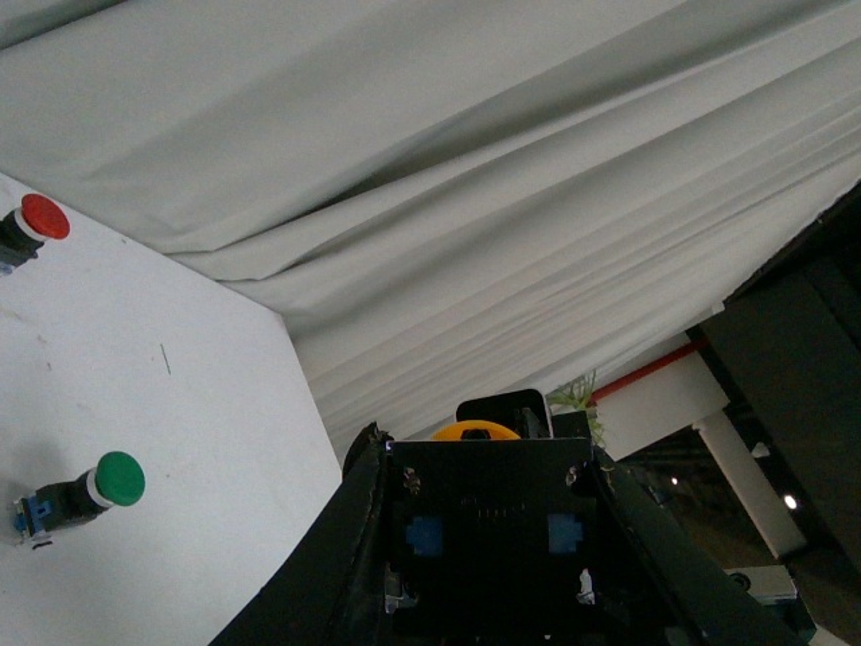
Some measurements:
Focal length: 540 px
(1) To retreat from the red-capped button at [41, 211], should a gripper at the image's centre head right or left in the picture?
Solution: right
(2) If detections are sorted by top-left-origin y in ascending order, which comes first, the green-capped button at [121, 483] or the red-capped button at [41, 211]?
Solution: the red-capped button
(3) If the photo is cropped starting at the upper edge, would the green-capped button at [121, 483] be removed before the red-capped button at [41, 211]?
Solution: no
